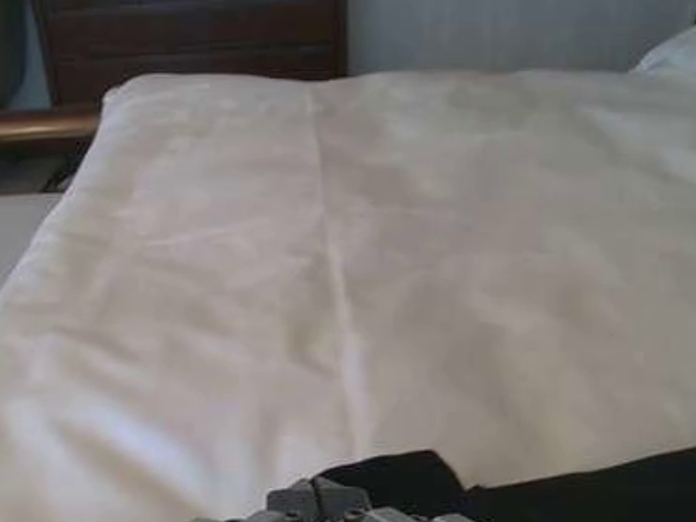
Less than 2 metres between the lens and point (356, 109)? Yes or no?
yes
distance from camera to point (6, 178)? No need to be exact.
Close to 3.0 metres.
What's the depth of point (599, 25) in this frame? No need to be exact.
About 3.4 metres.
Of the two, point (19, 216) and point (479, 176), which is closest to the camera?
That would be point (479, 176).
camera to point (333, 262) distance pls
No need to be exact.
Depth: 0.6 metres.
